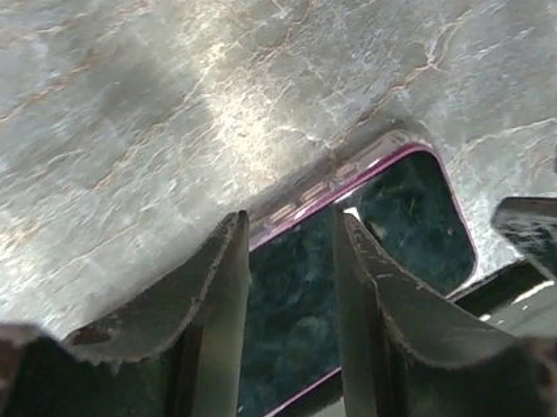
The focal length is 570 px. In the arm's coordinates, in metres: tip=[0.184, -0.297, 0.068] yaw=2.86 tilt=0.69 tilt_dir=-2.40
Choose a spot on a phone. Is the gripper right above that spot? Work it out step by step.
Phone: pixel (391, 187)
Where the gripper would land: (226, 162)
Gap right in the picture ≈ 0.062 m
Gap up in the picture ≈ -0.015 m
Picture right, in the arm's axes = (cos(yaw), sin(yaw)) = (cos(2.86), sin(2.86)) = (-0.961, 0.278)
Picture up, in the arm's axes = (-sin(yaw), cos(yaw)) = (-0.278, -0.961)
Move = gap right · picture right + gap up · picture up = 0.062 · (-0.961, 0.278) + (-0.015) · (-0.278, -0.961) = (-0.055, 0.032) m
New position = tip + move = (0.184, -0.297) + (-0.055, 0.032) = (0.129, -0.265) m
Distance to move = √((-0.055)² + 0.032²) = 0.064 m
Lined up (within 0.02 m)? 0.064 ≥ 0.02, so no
